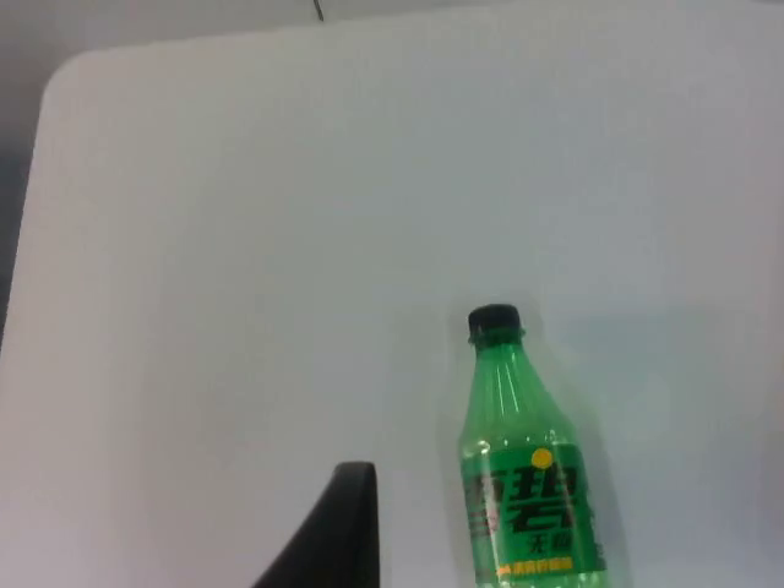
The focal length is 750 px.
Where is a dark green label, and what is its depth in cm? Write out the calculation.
Position in the image: (527, 495)
Endpoints: (469, 521), (588, 505)
Span in the image = √((588 - 469)² + (521 - 505)²) = 120 px
Physical span ≈ 5.7 cm
Distance = focal length × physical span / span in the image = 750 × 5.7 / 120 = 35.6 cm
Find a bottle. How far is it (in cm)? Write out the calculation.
Position in the image: (521, 458)
Endpoints: (460, 458), (576, 442)
Span in the image = √((576 - 460)² + (458 - 442)²) = 117 px
Physical span ≈ 5.8 cm
Distance = focal length × physical span / span in the image = 750 × 5.8 / 117 = 37.2 cm
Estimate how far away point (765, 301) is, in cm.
43.4
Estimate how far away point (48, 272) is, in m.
0.501
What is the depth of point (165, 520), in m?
0.430
